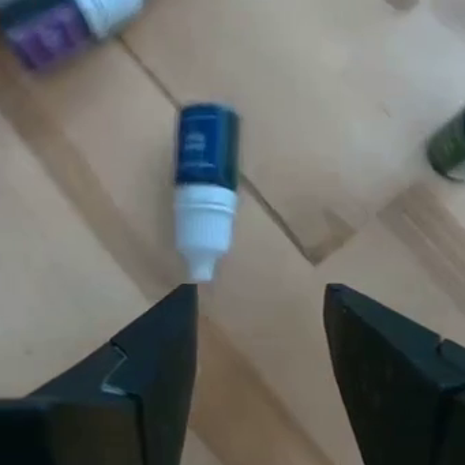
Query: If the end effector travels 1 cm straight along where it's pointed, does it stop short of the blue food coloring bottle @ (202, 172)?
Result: yes
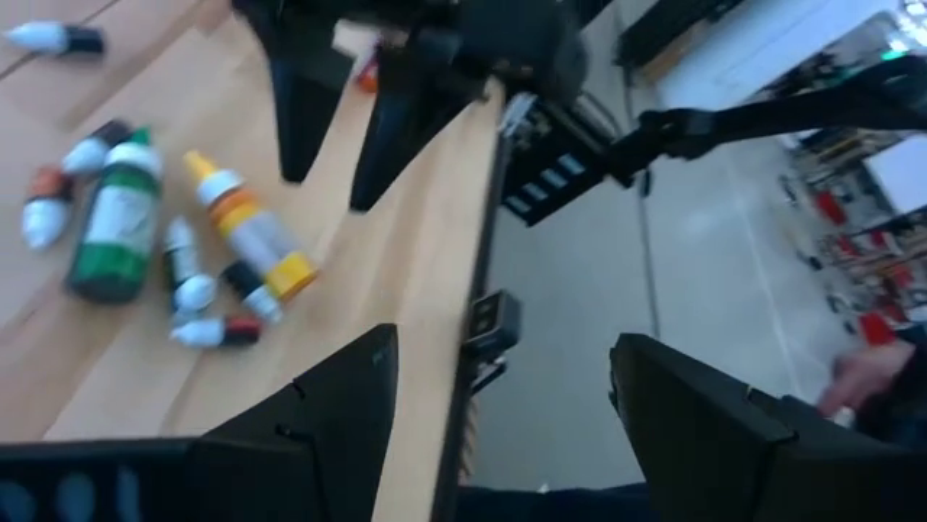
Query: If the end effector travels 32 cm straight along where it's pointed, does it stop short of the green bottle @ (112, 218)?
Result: no
